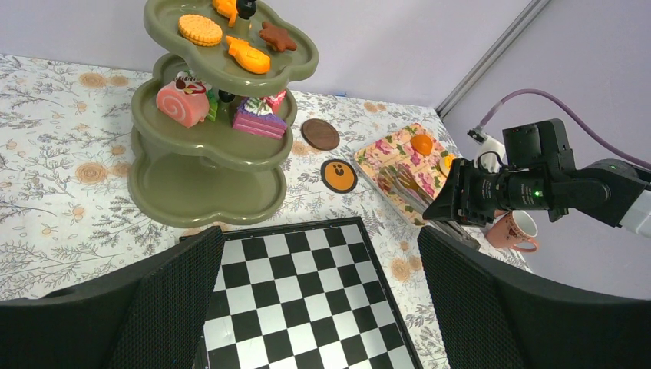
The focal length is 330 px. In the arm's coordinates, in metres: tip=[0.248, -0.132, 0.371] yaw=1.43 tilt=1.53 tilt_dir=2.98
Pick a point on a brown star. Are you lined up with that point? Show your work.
Brown star: pixel (274, 34)
Going straight down, the gripper lands at: (215, 360)
Offset right in the image: about -0.028 m, after correcting for the viewing angle (in raw pixels, the point is right of the landing spot)
Offset up in the image: about 0.324 m
Image right, in the arm's axes = (cos(yaw), sin(yaw)) = (cos(1.43), sin(1.43)) = (0.140, 0.990)
Image up, in the arm's axes = (-sin(yaw), cos(yaw)) = (-0.990, 0.140)
Move = offset right * image right + offset up * image up = -0.028 * (0.140, 0.990) + 0.324 * (-0.990, 0.140) = (-0.325, 0.018) m
Target = tip + move = (0.248, -0.132) + (-0.325, 0.018) = (-0.077, -0.114) m
Length of the move = sqrt((-0.325)^2 + 0.018^2) = 0.325 m
Lined up (within 0.02 m)? 0.325 >= 0.02, so no
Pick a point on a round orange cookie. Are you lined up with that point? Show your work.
Round orange cookie: pixel (199, 30)
Going straight down, the gripper lands at: (215, 360)
Offset right in the image: about -0.108 m
Offset up in the image: about 0.284 m
Image right, in the arm's axes = (cos(yaw), sin(yaw)) = (cos(1.43), sin(1.43)) = (0.140, 0.990)
Image up, in the arm's axes = (-sin(yaw), cos(yaw)) = (-0.990, 0.140)
Move = offset right * image right + offset up * image up = -0.108 * (0.140, 0.990) + 0.284 * (-0.990, 0.140) = (-0.296, -0.067) m
Target = tip + move = (0.248, -0.132) + (-0.296, -0.067) = (-0.048, -0.199) m
Length of the move = sqrt((-0.296)^2 + (-0.067)^2) = 0.303 m
Lined up (within 0.02 m)? 0.303 >= 0.02, so no
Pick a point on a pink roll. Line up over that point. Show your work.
Pink roll: pixel (186, 108)
Going straight down, the gripper lands at: (215, 360)
Offset right in the image: about -0.107 m
Offset up in the image: about 0.254 m
Image right, in the arm's axes = (cos(yaw), sin(yaw)) = (cos(1.43), sin(1.43)) = (0.140, 0.990)
Image up, in the arm's axes = (-sin(yaw), cos(yaw)) = (-0.990, 0.140)
Move = offset right * image right + offset up * image up = -0.107 * (0.140, 0.990) + 0.254 * (-0.990, 0.140) = (-0.266, -0.070) m
Target = tip + move = (0.248, -0.132) + (-0.266, -0.070) = (-0.018, -0.202) m
Length of the move = sqrt((-0.266)^2 + (-0.070)^2) = 0.275 m
Already lined up (within 0.02 m)? 0.275 >= 0.02, so no
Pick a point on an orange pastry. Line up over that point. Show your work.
Orange pastry: pixel (254, 61)
Going straight down, the gripper lands at: (215, 360)
Offset right in the image: about -0.044 m, after correcting for the viewing angle (in raw pixels, the point is right of the landing spot)
Offset up in the image: about 0.257 m
Image right, in the arm's axes = (cos(yaw), sin(yaw)) = (cos(1.43), sin(1.43)) = (0.140, 0.990)
Image up, in the arm's axes = (-sin(yaw), cos(yaw)) = (-0.990, 0.140)
Move = offset right * image right + offset up * image up = -0.044 * (0.140, 0.990) + 0.257 * (-0.990, 0.140) = (-0.261, -0.008) m
Target = tip + move = (0.248, -0.132) + (-0.261, -0.008) = (-0.013, -0.140) m
Length of the move = sqrt((-0.261)^2 + (-0.008)^2) = 0.261 m
Already lined up (within 0.02 m)? 0.261 >= 0.02, so no
